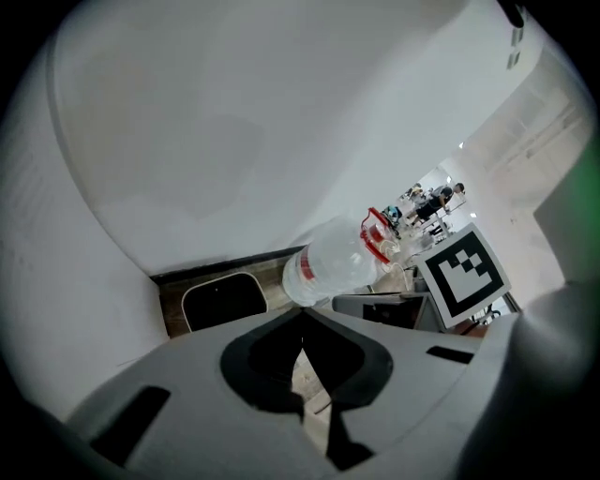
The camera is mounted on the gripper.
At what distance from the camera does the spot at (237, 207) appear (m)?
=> Around 0.307 m.
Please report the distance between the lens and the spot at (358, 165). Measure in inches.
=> Around 13.9 in.
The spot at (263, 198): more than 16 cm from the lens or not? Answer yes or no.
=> Yes.
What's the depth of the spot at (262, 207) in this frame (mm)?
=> Around 349 mm.
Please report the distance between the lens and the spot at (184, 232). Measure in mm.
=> Around 285 mm.
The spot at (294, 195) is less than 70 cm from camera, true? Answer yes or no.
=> Yes.
